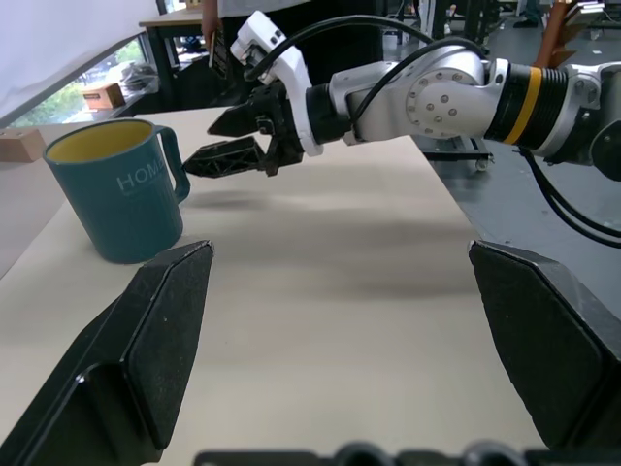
Operator: How far away from the viewer does the mug at (121, 189) sit, in centimetres?
Robot: 28.3
Operator: is the camera less than 20 cm away from the spot at (582, 150)
Robot: no
Operator: How far away from the viewer does the spot at (617, 106) sit, in centimetres?
Robot: 24.9
